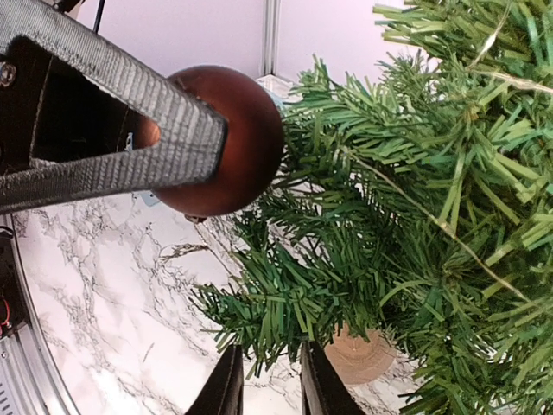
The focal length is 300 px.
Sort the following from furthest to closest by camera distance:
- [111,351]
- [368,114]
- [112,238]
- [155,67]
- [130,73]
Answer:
1. [155,67]
2. [112,238]
3. [111,351]
4. [368,114]
5. [130,73]

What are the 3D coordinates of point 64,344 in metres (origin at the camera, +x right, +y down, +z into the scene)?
(-0.264, 0.180, 0.292)

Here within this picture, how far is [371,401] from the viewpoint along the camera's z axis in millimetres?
273

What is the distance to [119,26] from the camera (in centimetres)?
45.4

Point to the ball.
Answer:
[229, 143]

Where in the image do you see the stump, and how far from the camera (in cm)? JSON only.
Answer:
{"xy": [359, 357], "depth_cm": 26.5}

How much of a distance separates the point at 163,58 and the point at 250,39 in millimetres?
249

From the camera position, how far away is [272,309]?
119 mm

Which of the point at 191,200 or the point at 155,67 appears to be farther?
the point at 155,67

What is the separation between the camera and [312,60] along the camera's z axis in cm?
67.7

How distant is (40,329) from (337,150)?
43.1 cm

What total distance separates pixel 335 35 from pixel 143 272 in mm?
612

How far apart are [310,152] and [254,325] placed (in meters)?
0.077

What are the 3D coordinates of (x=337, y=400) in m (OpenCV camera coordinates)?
(0.016, 0.047, 0.060)

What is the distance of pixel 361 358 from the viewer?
0.265 meters

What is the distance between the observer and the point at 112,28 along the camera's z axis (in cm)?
44.8

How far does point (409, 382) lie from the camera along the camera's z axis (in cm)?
28.5

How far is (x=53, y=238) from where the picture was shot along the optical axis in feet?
1.301

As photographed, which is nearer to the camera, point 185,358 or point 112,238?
point 185,358
